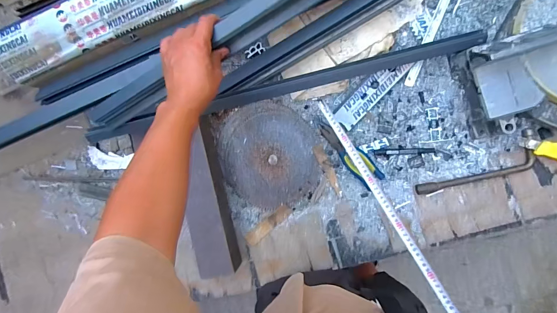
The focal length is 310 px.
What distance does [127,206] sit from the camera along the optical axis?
36.3 cm

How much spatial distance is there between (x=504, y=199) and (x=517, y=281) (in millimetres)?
956

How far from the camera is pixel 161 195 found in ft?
1.274

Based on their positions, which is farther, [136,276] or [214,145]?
[214,145]

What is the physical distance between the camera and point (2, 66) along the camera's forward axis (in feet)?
2.318

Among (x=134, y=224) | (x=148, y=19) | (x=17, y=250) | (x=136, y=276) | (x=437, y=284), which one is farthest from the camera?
(x=17, y=250)

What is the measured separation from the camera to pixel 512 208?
69.0 cm

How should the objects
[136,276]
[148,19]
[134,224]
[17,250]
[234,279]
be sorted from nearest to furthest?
[136,276]
[134,224]
[148,19]
[234,279]
[17,250]

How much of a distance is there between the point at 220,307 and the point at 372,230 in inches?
45.27

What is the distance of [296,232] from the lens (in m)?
0.753

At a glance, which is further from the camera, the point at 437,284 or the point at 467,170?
the point at 467,170

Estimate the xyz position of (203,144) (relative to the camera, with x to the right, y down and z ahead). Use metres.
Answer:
(-0.170, -0.027, 0.695)

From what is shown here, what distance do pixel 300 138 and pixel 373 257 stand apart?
0.323m

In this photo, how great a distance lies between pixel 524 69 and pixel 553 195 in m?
0.287

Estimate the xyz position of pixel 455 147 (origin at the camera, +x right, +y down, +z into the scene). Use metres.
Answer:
(0.393, -0.019, 0.702)

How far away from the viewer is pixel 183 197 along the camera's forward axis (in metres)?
0.428

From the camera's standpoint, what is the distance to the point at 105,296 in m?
0.261

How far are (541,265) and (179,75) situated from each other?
1.645m

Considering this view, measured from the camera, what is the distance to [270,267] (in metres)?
0.755

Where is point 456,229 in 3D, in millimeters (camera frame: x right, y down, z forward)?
(392, 161, 697)

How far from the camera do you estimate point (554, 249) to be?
1345mm

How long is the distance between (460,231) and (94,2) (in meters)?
0.949

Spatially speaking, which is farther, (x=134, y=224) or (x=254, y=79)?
(x=254, y=79)
